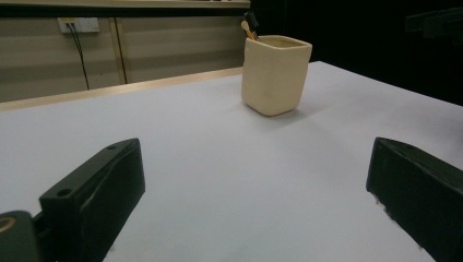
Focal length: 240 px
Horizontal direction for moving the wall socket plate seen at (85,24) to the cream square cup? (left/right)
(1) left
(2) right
2

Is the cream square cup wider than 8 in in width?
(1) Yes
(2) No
2

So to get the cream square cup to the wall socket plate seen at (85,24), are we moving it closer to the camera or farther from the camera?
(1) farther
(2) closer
1

